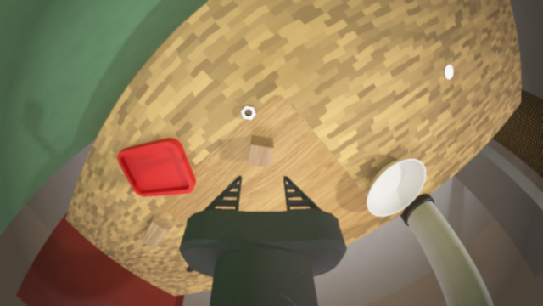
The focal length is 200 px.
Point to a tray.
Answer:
(157,168)

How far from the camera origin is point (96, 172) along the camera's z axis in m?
0.29

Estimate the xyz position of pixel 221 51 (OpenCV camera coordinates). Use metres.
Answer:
(-0.060, -0.122, 0.210)

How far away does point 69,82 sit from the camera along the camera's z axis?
233 mm

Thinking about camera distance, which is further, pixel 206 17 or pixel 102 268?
pixel 102 268

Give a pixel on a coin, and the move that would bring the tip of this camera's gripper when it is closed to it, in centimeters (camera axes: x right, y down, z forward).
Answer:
[448, 71], offset (30.4, -15.9, 2.7)

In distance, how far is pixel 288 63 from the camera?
0.724ft

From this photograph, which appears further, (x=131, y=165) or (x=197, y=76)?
(x=131, y=165)

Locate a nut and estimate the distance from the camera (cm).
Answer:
[248,116], 24.6 cm

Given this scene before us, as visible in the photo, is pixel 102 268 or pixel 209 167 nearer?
pixel 209 167

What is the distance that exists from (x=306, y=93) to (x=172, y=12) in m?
0.44

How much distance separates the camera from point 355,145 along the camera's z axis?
0.28 meters

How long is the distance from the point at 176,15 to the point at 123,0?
0.25 metres

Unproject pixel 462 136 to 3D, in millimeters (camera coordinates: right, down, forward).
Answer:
(407, -35, 276)

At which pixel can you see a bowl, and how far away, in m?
[395, 186], 0.320 m

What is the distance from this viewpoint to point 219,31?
19.8 cm

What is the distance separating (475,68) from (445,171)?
234 millimetres

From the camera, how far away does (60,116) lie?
0.28m

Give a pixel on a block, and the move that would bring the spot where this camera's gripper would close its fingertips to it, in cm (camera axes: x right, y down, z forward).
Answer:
(260, 151), offset (-0.5, -2.5, 5.8)

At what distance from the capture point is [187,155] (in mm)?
278

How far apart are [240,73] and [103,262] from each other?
76.4 cm

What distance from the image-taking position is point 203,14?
18.4cm
